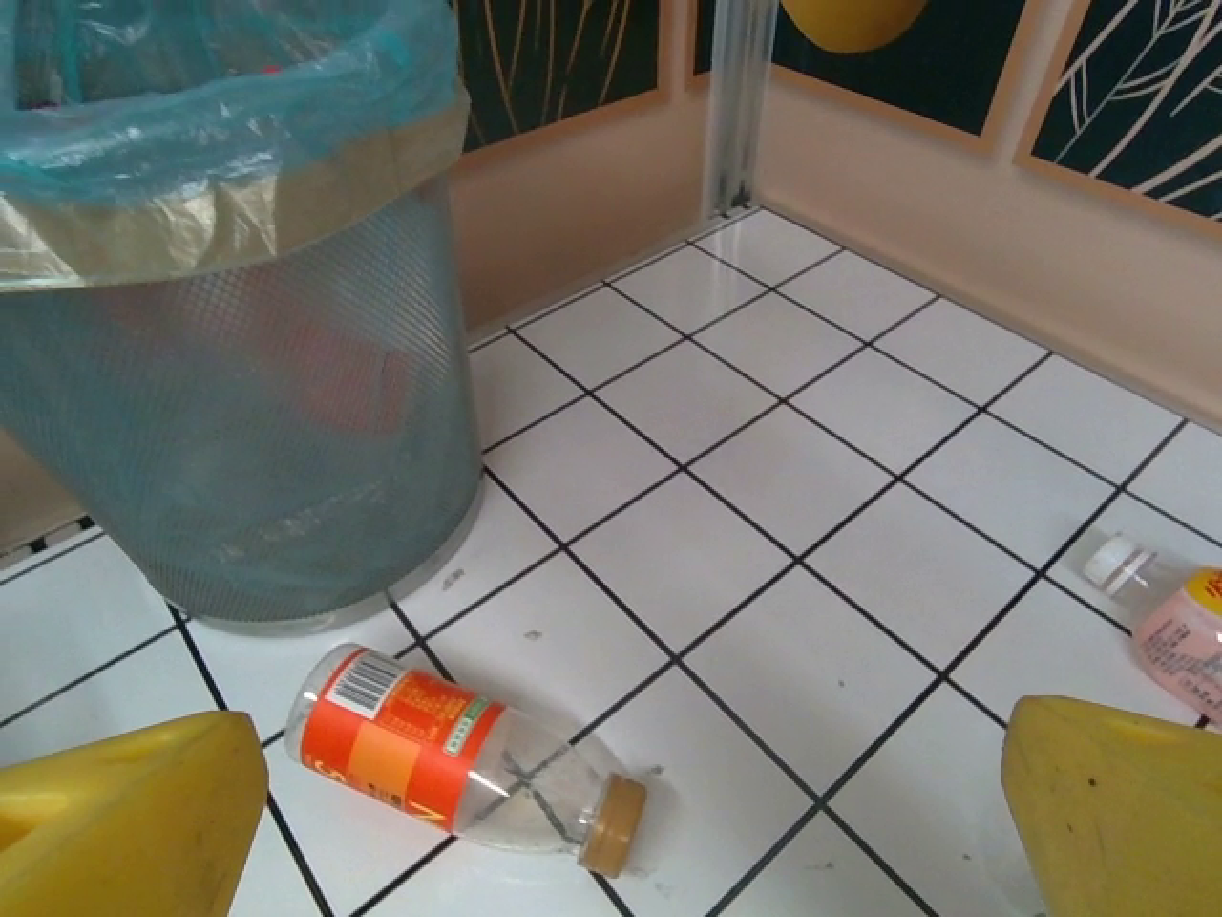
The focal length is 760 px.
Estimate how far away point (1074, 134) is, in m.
0.53
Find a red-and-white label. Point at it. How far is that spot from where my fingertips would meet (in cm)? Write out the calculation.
Where the fingertips would meet: at (627, 744), depth ≈ 9.3 cm
Red-and-white label: at (396, 734), depth ≈ 32.0 cm
Ahead = object depth - fingertip depth = 32.0 - 9.3 = 22.7 cm
Right of the fingertips ≈ -9.3 cm
Down from the fingertips ≈ 8.0 cm
Straight-line distance = √(ahead² + right² + down²) = √(22.7² + (-9.3)² + 8.0²) = 25.8 cm
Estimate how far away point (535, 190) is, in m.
0.65
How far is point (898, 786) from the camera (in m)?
0.36
